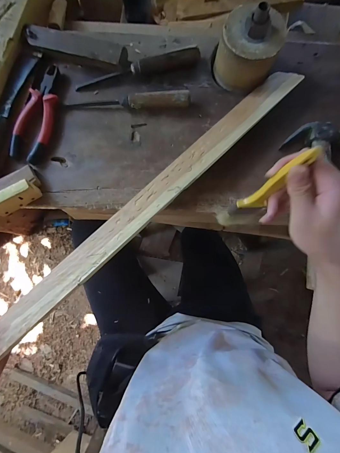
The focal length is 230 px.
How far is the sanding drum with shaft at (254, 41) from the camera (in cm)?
39.8
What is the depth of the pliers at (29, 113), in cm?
42.4
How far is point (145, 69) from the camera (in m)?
0.416
